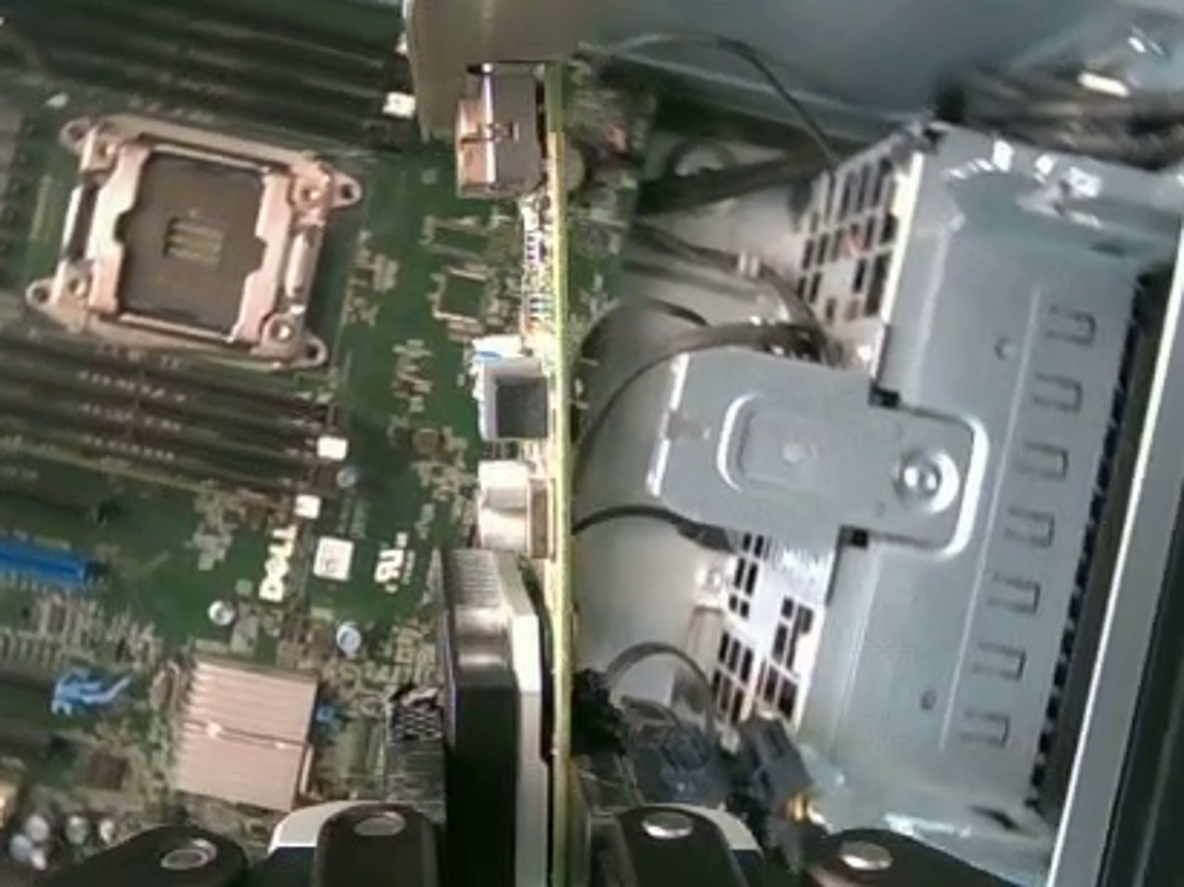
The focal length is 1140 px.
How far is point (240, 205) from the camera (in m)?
0.383
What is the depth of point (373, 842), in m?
0.103
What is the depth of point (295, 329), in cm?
38.1
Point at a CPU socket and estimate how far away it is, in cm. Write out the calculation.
Pixel: (194, 240)
Opposite edges: (67, 218), (316, 269)
Apparent size = √((316 − 67)² + (269 − 218)²) = 254 px
Real size ≈ 8.4 cm
Depth = focal length × real size ÷ apparent size = 1140 × 8.4 ÷ 254 = 37.7 cm
